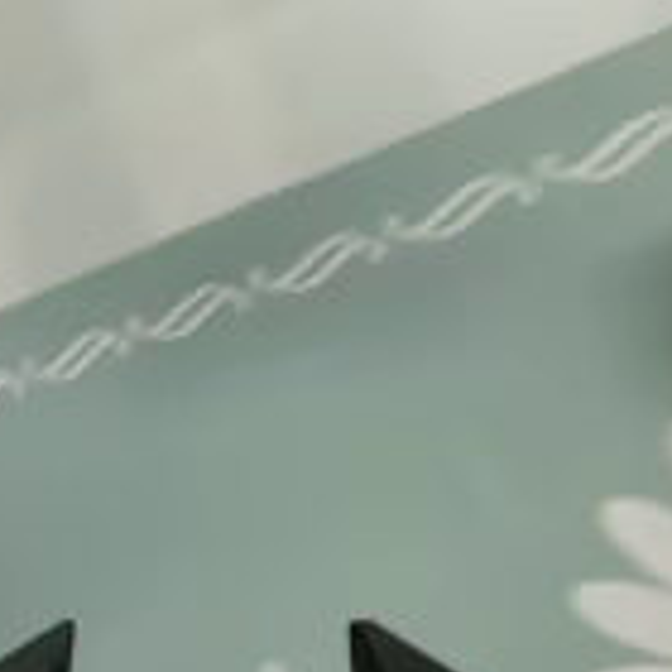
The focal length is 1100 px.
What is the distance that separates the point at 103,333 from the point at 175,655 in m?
0.088

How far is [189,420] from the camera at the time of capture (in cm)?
28.0

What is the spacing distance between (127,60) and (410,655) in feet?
0.563

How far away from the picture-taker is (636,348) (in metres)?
0.243

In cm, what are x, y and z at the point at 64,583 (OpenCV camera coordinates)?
(-7.5, 6.9, 29.7)

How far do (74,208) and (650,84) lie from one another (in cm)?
14.1

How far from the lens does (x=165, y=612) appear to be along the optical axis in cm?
28.7

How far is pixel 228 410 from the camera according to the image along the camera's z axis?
10.88 inches

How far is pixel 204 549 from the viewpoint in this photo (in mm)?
281

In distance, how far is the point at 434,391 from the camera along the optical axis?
25.9 centimetres

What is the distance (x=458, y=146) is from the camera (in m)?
0.254

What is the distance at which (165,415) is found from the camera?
0.282m

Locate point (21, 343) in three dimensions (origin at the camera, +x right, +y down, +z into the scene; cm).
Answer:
(-8.6, 0.2, 29.5)

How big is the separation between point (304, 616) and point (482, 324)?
3.36 inches

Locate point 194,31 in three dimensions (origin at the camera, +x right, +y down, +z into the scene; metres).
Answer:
(-0.035, -0.074, 0.273)

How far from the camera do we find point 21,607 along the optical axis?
0.303 metres

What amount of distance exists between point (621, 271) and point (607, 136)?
0.028 m

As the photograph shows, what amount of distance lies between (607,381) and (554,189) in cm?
4.3
